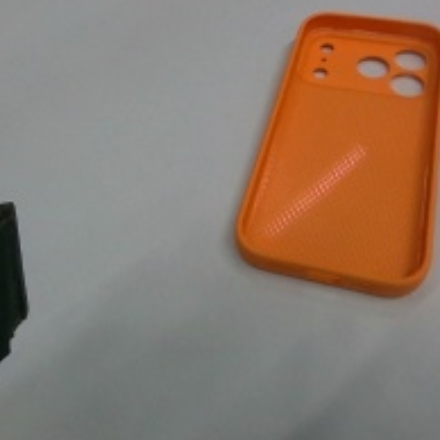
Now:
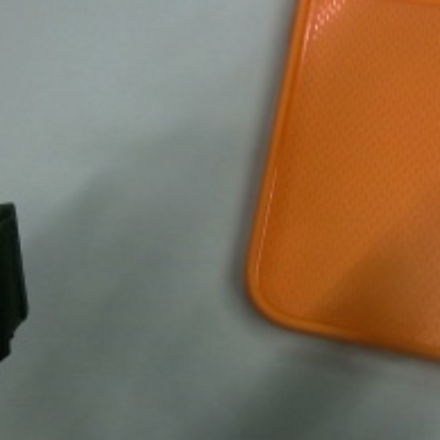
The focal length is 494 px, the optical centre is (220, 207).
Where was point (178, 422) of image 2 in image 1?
[184, 322]
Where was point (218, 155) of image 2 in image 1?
[226, 168]
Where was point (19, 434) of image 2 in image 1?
[71, 327]
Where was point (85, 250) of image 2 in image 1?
[131, 218]
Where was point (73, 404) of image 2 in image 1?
[112, 309]
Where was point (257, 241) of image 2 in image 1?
[247, 211]
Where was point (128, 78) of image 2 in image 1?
[170, 124]
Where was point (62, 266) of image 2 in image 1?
[114, 227]
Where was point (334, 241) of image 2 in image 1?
[299, 217]
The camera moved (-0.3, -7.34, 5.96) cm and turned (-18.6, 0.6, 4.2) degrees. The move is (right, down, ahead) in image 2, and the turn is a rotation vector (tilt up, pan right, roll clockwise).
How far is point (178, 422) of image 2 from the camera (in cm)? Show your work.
Same point in image 1: (184, 322)
Lens distortion: small
Without the rotation = (184, 322) rotated by (18.6, -0.6, -4.2) degrees = (182, 162)
Disparity in y = 162 - 422 = -260 px
Pixels from centre = 162 - 207 = -45 px
Depth = (focal length · move down - pixels from centre · move ahead) / disparity = (494 · (-7.34) - (-45) · 5.96) / (-260) = (-3625.96 - (-268.2)) / (-260) = -3357.76 / (-260) = 12.9 cm
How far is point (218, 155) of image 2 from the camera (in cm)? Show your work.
Same point in image 1: (226, 168)
Lens distortion: small
Without the rotation = (226, 168) rotated by (18.6, -0.6, -4.2) degrees = (212, -4)
Disparity in y = -4 - 155 = -159 px
Pixels from centre = -4 - 207 = -211 px
Depth = (focal length · move down - pixels from centre · move ahead) / disparity = (494 · (-7.34) - (-211) · 5.96) / (-159) = (-3625.96 - (-1257.56)) / (-159) = -2368.4 / (-159) = 14.9 cm
